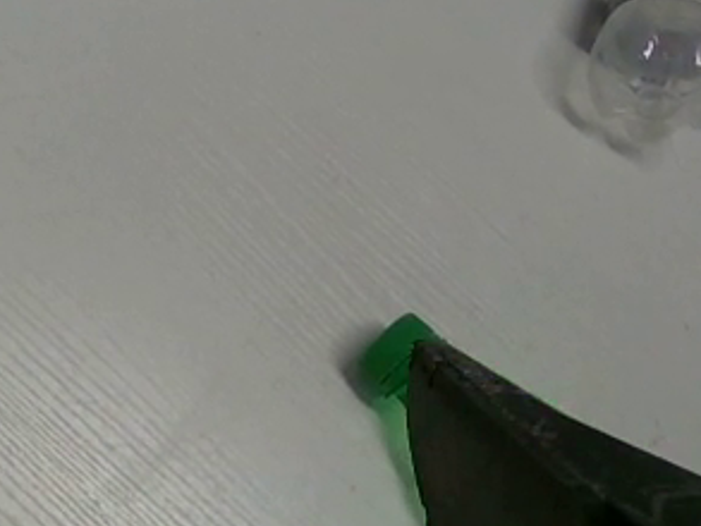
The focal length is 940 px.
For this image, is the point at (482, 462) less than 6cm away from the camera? no
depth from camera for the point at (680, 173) 49.4cm
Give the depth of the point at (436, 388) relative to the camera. 13.6cm
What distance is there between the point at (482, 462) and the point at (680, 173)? 40.8cm
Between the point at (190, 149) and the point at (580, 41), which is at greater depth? the point at (580, 41)
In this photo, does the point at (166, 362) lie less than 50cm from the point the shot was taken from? yes
